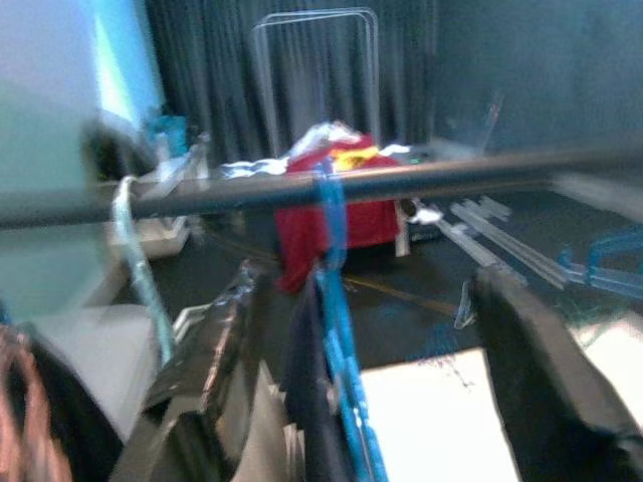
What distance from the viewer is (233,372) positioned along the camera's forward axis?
75 millimetres

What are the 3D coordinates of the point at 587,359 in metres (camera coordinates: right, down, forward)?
(0.046, 0.020, 0.071)

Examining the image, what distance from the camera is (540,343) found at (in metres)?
0.075

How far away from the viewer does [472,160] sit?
26.4 cm

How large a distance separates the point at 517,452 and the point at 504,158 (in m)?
0.220

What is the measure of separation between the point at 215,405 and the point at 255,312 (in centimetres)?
2.5

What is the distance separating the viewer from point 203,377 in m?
0.069

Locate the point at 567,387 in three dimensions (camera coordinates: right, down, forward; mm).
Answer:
(40, 24, 67)

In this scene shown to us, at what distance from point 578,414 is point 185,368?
64 millimetres

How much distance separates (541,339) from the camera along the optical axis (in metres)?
0.075

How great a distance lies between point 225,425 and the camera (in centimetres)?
7.1

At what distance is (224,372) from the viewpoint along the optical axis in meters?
0.072

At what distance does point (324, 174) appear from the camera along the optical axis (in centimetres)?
24.3

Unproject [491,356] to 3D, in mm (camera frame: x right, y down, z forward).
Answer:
(36, 25, 89)

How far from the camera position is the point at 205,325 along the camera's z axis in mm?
80

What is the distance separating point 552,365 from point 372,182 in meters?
0.191
